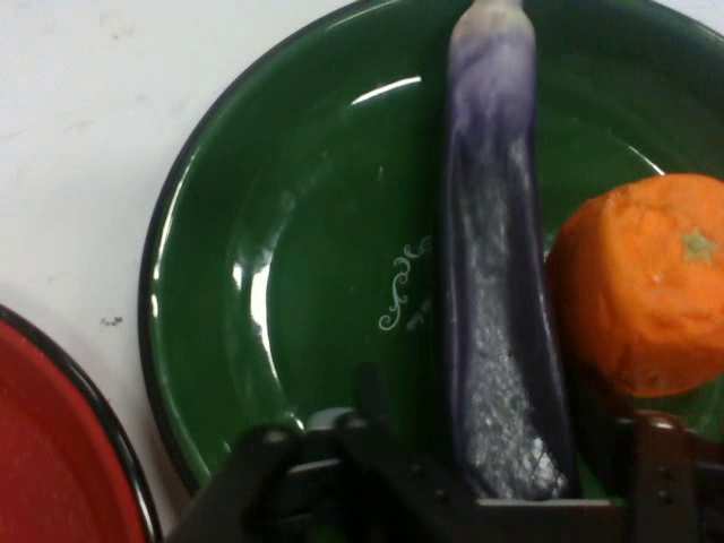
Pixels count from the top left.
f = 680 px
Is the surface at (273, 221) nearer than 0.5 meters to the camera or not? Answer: Yep.
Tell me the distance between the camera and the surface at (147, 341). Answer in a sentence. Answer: The camera is 0.209 meters from the surface at (147, 341).
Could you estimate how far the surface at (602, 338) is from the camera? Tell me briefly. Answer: About 0.193 meters.
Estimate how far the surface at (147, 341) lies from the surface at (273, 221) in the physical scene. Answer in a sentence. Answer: I get 0.063 meters.
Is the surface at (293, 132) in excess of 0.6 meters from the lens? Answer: Nope.
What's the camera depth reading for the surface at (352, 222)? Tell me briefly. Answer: Around 0.246 meters.
